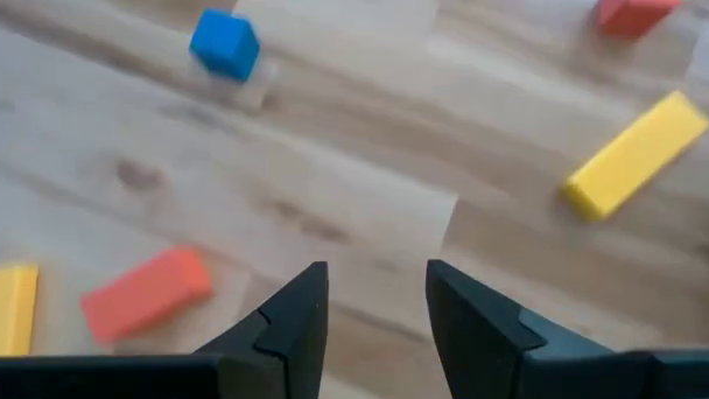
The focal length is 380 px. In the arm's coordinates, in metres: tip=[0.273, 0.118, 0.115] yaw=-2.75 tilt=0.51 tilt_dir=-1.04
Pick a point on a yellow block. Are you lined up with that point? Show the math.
Yellow block: pixel (668, 127)
Where the gripper would land: (378, 271)
Error right in the picture ~ 0.177 m
Error up in the picture ~ 0.086 m
Picture right, in the arm's axes = (cos(yaw), sin(yaw)) = (cos(-2.75), sin(-2.75)) = (-0.924, -0.382)
Picture up, in the arm's axes = (-sin(yaw), cos(yaw)) = (0.382, -0.924)
Move = error right * picture right + error up * picture up = 0.177 * (-0.924, -0.382) + 0.086 * (0.382, -0.924) = (-0.131, -0.147) m
New position = tip + move = (0.273, 0.118) + (-0.131, -0.147) = (0.142, -0.029) m
Length of the move = sqrt((-0.131)**2 + (-0.147)**2) = 0.197 m
Lined up (within 0.02 m)? 0.197 >= 0.02, so no
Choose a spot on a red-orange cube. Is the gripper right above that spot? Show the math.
Red-orange cube: pixel (155, 289)
Where the gripper would land: (378, 271)
Error right in the picture ~ -0.124 m
Error up in the picture ~ -0.010 m
Picture right, in the arm's axes = (cos(yaw), sin(yaw)) = (cos(-2.75), sin(-2.75)) = (-0.924, -0.382)
Picture up, in the arm's axes = (-sin(yaw), cos(yaw)) = (0.382, -0.924)
Move = error right * picture right + error up * picture up = -0.124 * (-0.924, -0.382) + (-0.010) * (0.382, -0.924) = (0.111, 0.057) m
New position = tip + move = (0.273, 0.118) + (0.111, 0.057) = (0.384, 0.175) m
Length of the move = sqrt(0.111**2 + 0.057**2) = 0.125 m
Lined up (within 0.02 m)? 0.125 >= 0.02, so no
